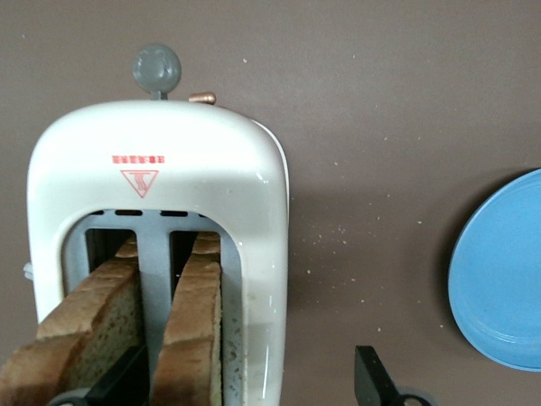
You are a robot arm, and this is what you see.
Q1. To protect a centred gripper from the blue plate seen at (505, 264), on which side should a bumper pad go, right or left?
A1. right

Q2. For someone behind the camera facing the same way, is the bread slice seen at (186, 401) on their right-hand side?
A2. no

